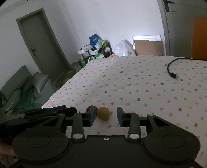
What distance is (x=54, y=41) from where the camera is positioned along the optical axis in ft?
7.11

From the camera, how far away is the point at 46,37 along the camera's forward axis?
1965mm

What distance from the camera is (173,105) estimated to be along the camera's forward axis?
0.503ft

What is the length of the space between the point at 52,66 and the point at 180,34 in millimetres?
2883

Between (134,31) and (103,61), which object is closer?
(103,61)

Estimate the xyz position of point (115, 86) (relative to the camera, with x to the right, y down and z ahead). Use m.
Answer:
(0.022, 0.004, 0.256)

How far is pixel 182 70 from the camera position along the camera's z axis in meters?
0.21

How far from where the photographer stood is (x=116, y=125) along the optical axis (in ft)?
0.56

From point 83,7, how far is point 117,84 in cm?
196.5

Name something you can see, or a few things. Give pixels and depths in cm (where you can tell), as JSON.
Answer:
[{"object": "small yellow fruit", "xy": [103, 113], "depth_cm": 18.1}, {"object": "red fruit", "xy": [89, 108]}]

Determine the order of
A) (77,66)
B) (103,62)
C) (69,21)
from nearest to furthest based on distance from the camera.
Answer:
(103,62)
(69,21)
(77,66)

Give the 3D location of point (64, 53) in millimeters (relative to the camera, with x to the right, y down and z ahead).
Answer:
(-1192, -904, 2455)

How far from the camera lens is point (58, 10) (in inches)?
62.79

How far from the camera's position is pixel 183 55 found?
1101mm

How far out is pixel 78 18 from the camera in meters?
1.63

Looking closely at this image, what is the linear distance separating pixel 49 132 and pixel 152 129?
0.08 metres

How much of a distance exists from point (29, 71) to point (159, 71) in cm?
249.9

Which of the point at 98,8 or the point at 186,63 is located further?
the point at 98,8
